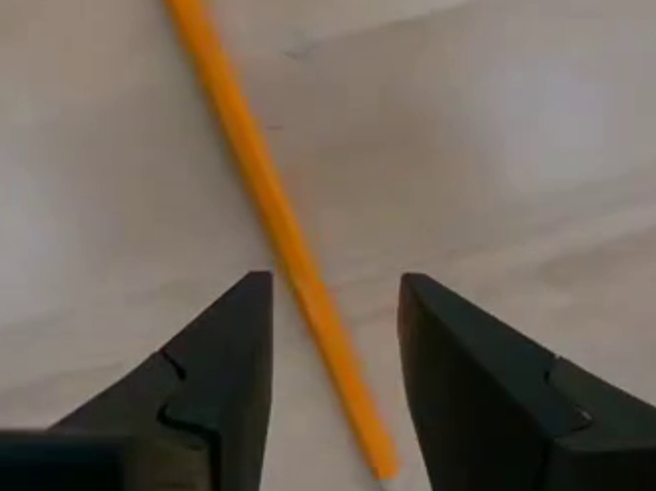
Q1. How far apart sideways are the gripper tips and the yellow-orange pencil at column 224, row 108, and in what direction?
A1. From here, 0.025 m to the left.

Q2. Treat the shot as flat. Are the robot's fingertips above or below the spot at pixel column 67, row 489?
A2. In the shot, the robot's fingertips are above the spot at pixel column 67, row 489.

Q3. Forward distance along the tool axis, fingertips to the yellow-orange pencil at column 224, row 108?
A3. 0.050 m along the approach axis.

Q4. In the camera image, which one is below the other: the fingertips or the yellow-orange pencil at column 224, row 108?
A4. In the camera image, the fingertips are below the yellow-orange pencil at column 224, row 108.

